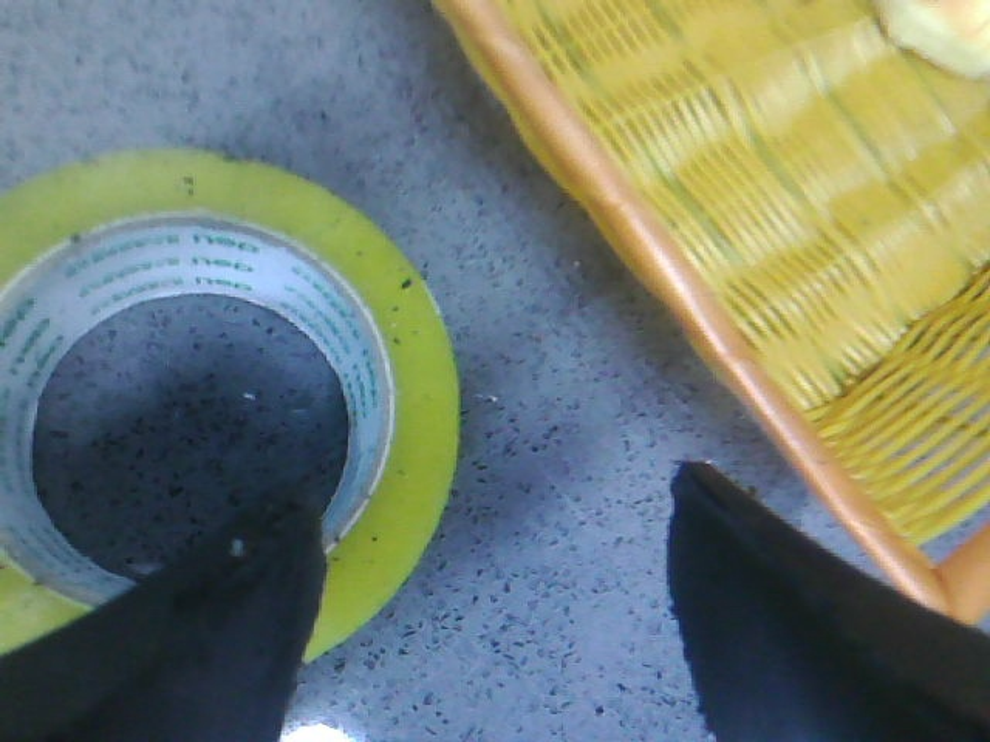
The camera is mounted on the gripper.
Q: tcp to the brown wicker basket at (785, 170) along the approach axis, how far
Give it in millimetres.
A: 179 mm or so.
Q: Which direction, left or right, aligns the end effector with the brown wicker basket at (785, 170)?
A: Right!
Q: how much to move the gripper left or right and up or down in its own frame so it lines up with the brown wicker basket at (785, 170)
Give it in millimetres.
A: It's 106 mm right and 32 mm up.
